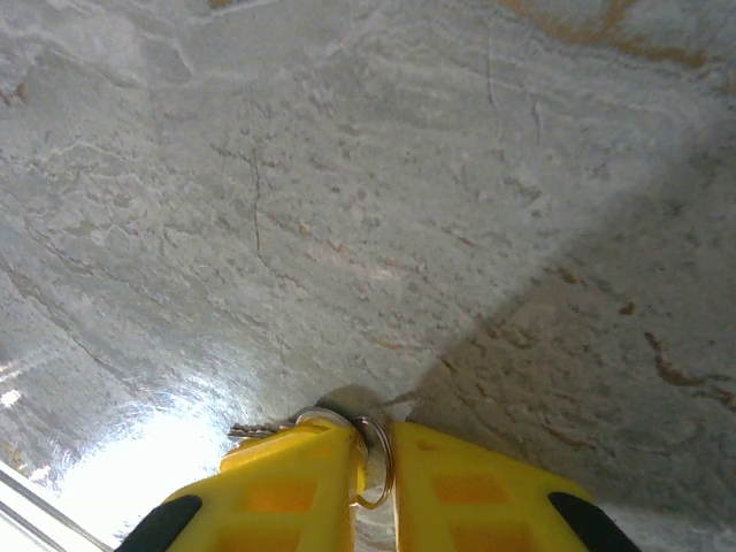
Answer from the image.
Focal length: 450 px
Q: Work out how far the keys at (255, 431) is from the camera's viewpoint. (Unit: inches)
A: 4.4 in.
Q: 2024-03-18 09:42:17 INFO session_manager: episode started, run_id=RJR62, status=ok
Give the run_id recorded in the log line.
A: RJR62
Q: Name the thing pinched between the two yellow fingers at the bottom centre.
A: A metal ring, like a key ring.
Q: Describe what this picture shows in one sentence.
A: Yellow gripper fingers hold a metal ring, with a yellow object and what looks like a key beside it, over a grey stone-patterned surface with a bright glare at the lower left.
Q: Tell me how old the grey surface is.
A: I can't tell its age from a photo.
